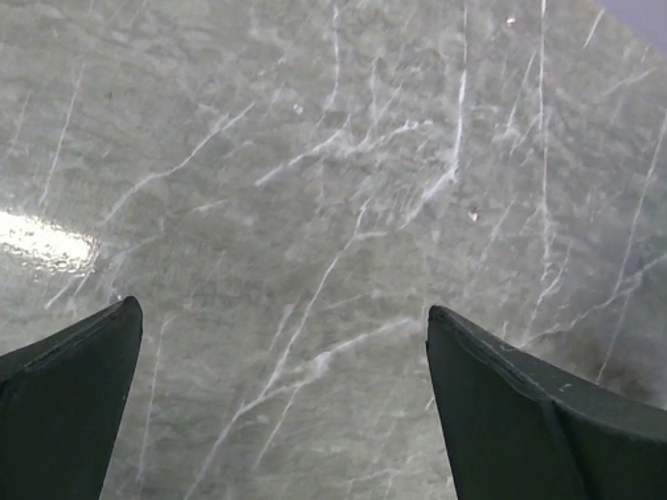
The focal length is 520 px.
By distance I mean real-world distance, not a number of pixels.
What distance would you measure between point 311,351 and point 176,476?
11.6cm

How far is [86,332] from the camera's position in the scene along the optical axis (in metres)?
0.111

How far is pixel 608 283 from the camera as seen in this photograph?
1.731 ft

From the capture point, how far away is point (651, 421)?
0.074 m

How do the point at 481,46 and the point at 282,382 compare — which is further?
the point at 481,46

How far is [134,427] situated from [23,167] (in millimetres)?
162

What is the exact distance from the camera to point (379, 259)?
0.393 m

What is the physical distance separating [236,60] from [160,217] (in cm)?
12.2

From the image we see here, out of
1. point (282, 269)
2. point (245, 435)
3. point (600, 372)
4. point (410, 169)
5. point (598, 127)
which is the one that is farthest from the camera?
point (598, 127)

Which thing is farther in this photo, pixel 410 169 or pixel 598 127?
pixel 598 127

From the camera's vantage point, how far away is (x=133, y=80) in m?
0.315

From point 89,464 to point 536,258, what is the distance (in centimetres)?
44.0

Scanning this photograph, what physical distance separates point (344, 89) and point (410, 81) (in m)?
0.066

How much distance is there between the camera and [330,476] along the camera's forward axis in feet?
1.163

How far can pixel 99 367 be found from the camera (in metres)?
0.117

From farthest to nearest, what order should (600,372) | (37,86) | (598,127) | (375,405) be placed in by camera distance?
(598,127)
(600,372)
(375,405)
(37,86)

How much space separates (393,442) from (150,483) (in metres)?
0.175

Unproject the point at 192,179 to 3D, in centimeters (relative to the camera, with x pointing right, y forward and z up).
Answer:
(-9.0, 32.7, 4.5)

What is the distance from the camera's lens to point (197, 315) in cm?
32.0

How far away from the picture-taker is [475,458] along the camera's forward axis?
0.109m

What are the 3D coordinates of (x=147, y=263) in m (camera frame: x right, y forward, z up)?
(-0.113, 0.308, -0.008)

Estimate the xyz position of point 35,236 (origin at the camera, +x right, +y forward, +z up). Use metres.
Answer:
(-0.167, 0.279, 0.008)

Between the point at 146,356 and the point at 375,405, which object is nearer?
the point at 146,356
